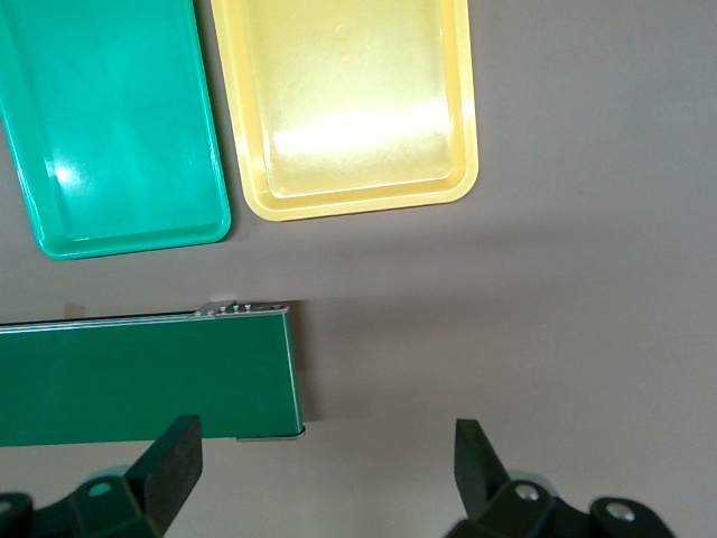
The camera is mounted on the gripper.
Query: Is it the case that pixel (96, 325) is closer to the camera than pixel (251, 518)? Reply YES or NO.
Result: YES
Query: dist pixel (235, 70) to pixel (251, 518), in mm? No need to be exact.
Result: 600 mm
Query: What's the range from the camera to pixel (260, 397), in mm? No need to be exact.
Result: 505 mm
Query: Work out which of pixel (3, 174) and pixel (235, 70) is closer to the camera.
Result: Pixel (235, 70)
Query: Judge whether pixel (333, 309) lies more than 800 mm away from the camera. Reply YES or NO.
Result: NO
